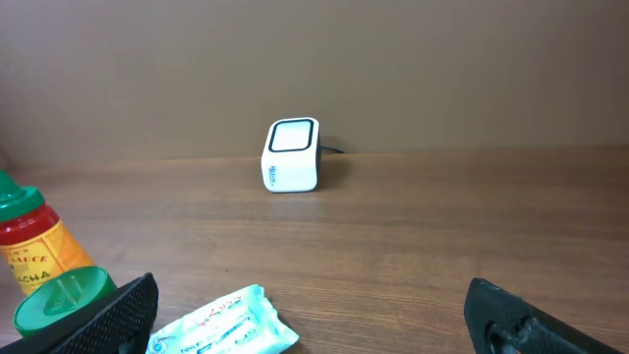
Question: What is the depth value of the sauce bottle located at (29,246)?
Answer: 10.7 inches.

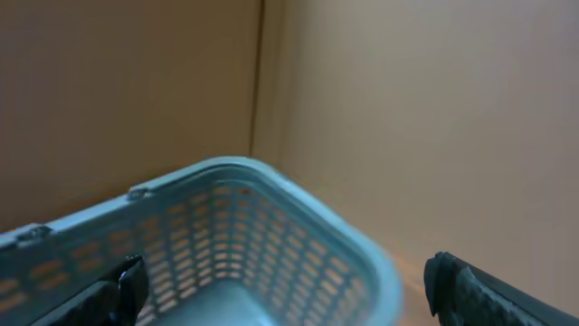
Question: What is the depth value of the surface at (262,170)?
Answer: 16.7 inches.

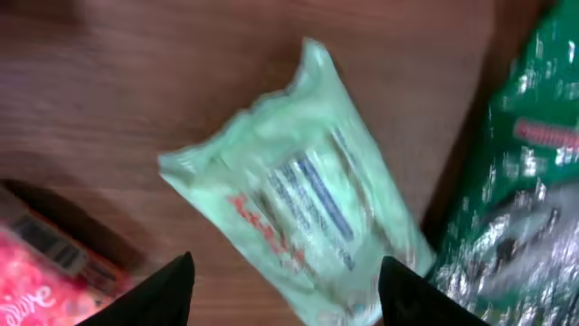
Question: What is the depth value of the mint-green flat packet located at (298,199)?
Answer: 4.7 inches.

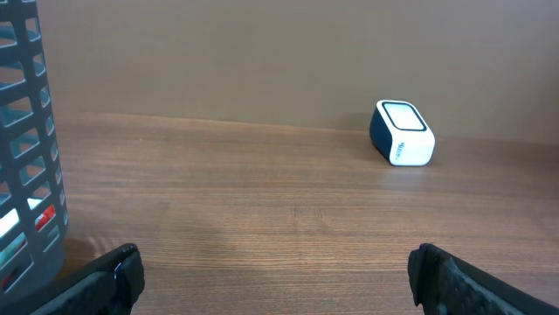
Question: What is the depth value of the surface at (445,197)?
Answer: 18.0 inches.

